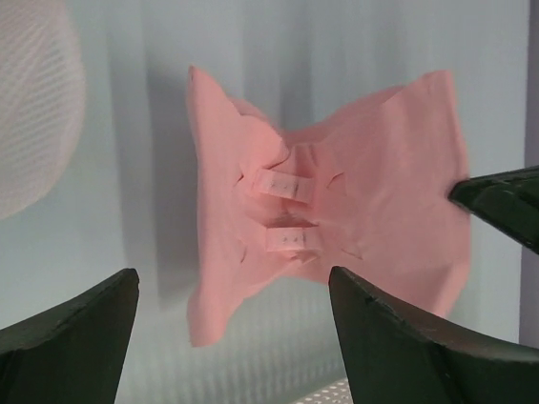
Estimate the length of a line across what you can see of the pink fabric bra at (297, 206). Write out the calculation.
Real size ≈ 16.4 cm
Edge pixels: (198, 206), (455, 206)
Size in pixels = 455 - 198 = 257 px
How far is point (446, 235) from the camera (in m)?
0.239
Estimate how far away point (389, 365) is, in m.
0.092
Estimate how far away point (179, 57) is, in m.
0.267
